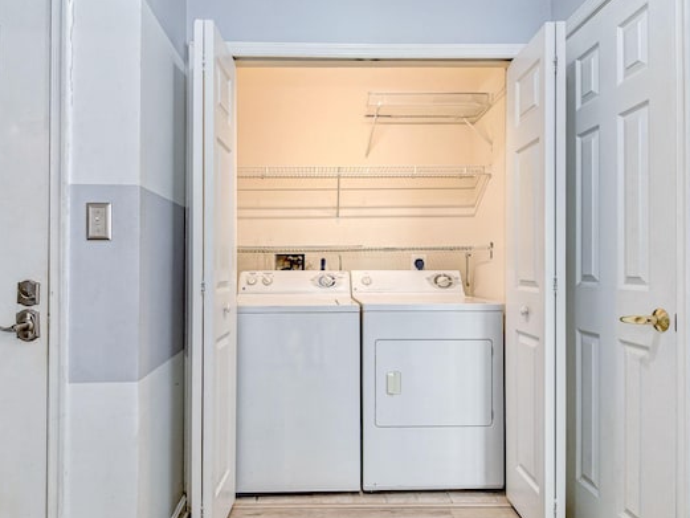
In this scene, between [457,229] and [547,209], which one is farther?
[457,229]

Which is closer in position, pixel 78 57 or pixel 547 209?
pixel 78 57

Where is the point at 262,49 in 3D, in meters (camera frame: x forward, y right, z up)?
(2.12, -0.35, 0.90)

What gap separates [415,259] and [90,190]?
6.87ft

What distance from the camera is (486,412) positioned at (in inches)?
91.5

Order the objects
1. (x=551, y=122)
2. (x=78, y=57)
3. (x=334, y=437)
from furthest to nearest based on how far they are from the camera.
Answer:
(x=334, y=437) > (x=551, y=122) > (x=78, y=57)

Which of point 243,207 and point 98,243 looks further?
point 243,207

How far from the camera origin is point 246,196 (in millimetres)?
3121

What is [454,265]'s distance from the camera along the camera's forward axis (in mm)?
3180

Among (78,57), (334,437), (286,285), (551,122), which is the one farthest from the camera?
(286,285)

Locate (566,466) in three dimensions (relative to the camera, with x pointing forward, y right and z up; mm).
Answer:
(1991, 866, -815)

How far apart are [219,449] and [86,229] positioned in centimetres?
98

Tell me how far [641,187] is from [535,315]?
584 millimetres

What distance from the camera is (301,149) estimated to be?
10.3 feet

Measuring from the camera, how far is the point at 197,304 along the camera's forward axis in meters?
1.73

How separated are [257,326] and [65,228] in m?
1.00

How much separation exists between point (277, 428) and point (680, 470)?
59.1 inches

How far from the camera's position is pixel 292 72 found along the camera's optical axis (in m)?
3.07

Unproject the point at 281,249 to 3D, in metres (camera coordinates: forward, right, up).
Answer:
(3.11, -0.40, 0.06)

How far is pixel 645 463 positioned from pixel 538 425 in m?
0.38

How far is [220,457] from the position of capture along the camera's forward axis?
1923mm

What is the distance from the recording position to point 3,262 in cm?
146

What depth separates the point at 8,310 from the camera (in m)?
1.46
